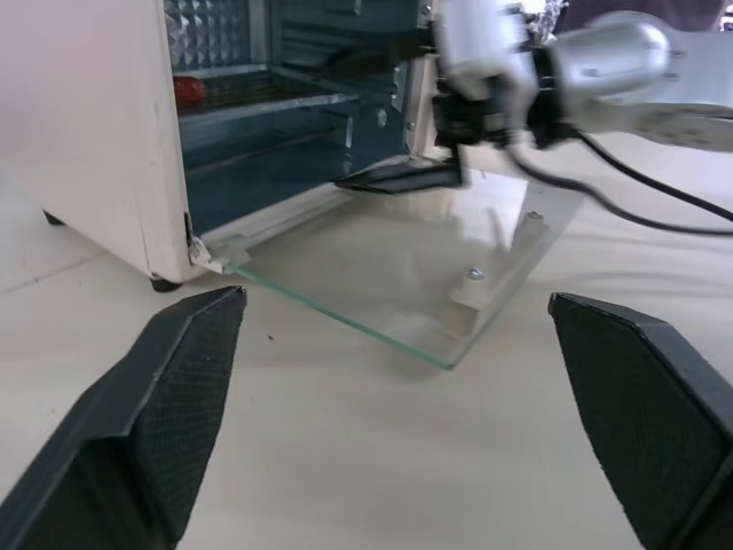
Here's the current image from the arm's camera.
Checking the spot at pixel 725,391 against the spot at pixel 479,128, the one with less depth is the spot at pixel 725,391.
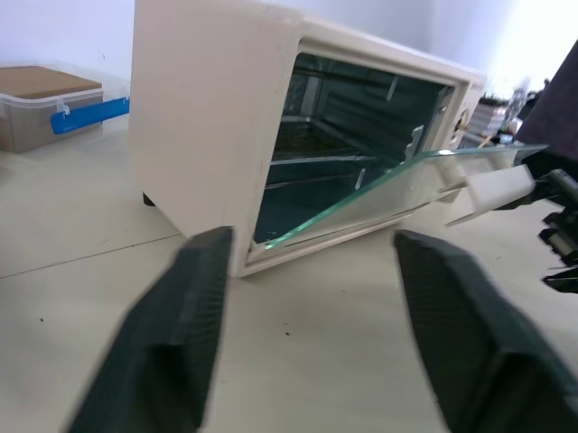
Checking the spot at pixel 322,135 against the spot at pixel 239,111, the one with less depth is the spot at pixel 239,111.
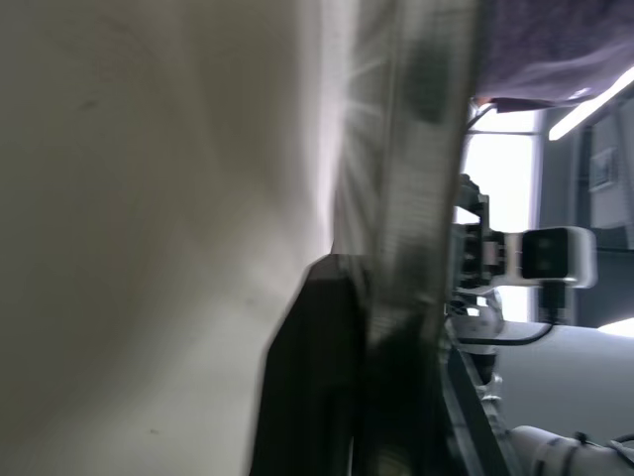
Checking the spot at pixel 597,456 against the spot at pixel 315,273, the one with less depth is the spot at pixel 315,273.
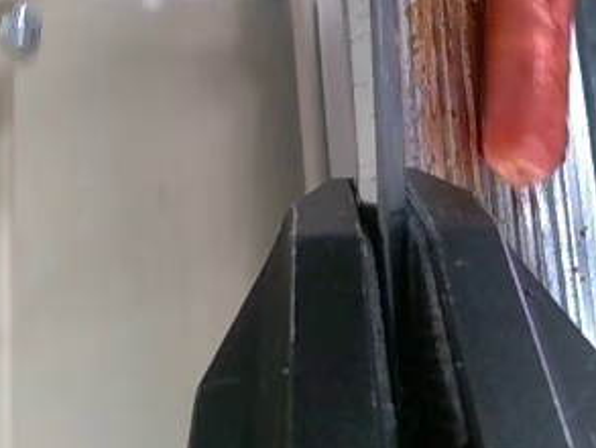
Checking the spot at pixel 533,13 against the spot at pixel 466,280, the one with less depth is the spot at pixel 466,280.
